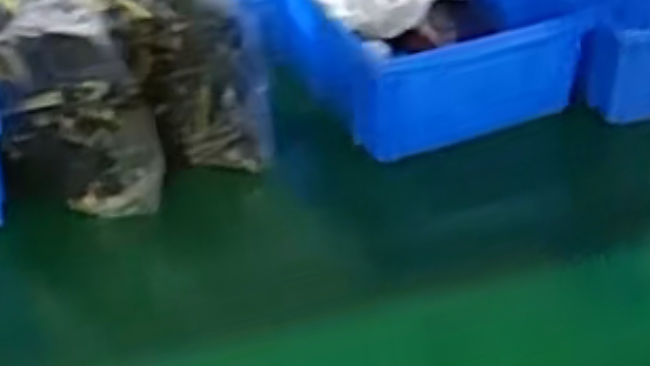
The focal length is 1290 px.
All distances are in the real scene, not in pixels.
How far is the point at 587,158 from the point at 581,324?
111mm

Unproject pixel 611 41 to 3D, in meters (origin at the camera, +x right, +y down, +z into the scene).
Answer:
(0.157, -0.078, 0.701)

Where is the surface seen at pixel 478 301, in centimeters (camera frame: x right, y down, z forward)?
(10.4, 8.0, 86.1)

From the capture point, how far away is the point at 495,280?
0.850 meters

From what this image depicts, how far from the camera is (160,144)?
674 millimetres

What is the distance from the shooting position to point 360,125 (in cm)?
67.6

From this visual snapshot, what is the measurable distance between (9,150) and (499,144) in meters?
0.321

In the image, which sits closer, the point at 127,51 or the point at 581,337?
the point at 127,51

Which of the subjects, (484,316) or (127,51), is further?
(484,316)

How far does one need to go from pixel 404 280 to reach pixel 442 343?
52mm

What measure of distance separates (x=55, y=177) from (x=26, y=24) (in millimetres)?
81

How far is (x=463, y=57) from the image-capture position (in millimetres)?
682

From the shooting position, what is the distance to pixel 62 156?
0.646m

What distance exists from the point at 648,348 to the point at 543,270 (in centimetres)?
8.4

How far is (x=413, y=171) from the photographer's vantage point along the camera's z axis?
2.806ft

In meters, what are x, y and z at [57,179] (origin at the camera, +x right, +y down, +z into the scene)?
(-0.133, -0.002, 0.649)

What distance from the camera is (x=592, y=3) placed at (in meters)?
0.695

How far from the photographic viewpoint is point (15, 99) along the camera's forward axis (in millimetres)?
621

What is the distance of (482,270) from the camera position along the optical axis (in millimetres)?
853

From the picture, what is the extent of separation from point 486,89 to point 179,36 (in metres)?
0.174
